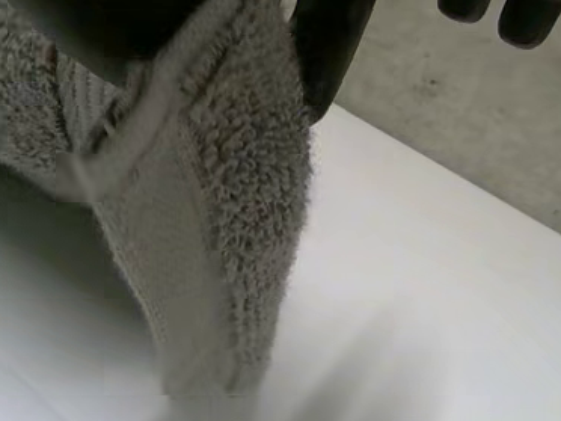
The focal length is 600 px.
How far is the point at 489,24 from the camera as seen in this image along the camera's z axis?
613 mm

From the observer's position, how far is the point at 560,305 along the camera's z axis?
48.9 centimetres

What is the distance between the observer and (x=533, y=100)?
0.61 meters

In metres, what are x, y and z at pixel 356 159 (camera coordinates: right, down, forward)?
(0.076, -0.052, 0.591)

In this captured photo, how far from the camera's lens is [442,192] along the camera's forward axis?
23.60 inches

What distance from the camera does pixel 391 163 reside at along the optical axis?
0.62 m

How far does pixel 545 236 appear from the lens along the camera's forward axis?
60.3 centimetres

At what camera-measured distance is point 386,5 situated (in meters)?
0.66

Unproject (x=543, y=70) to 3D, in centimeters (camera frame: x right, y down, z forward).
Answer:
(27.3, -14.6, 60.2)

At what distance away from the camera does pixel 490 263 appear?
50.3cm

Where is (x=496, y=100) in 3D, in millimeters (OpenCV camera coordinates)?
(234, -119, 631)

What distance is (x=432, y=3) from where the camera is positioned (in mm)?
635
